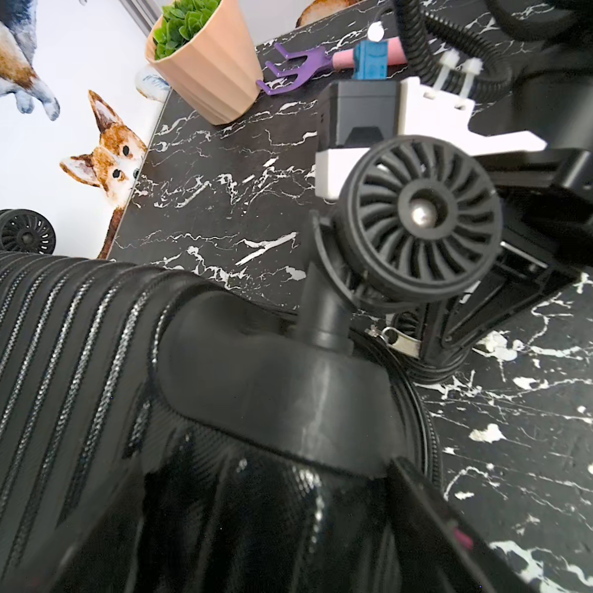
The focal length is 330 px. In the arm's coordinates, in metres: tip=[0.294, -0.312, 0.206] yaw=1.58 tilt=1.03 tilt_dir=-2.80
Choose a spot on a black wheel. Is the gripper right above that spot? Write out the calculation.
Black wheel: pixel (417, 215)
Spot straight below the gripper: (268, 477)
Offset right in the picture ≈ 0.053 m
Offset up in the picture ≈ 0.065 m
Picture right, in the arm's axes = (cos(yaw), sin(yaw)) = (cos(1.58), sin(1.58)) = (-0.009, 1.000)
Picture up, in the arm's axes = (-sin(yaw), cos(yaw)) = (-1.000, -0.009)
Move = offset right × picture right + offset up × picture up = 0.053 × (-0.009, 1.000) + 0.065 × (-1.000, -0.009) = (-0.065, 0.052) m
Target = tip + move = (0.294, -0.312) + (-0.065, 0.052) = (0.229, -0.260) m
Length of the move = √((-0.065)² + 0.052²) = 0.083 m
Lined up (within 0.02 m)? 0.083 ≥ 0.02, so no
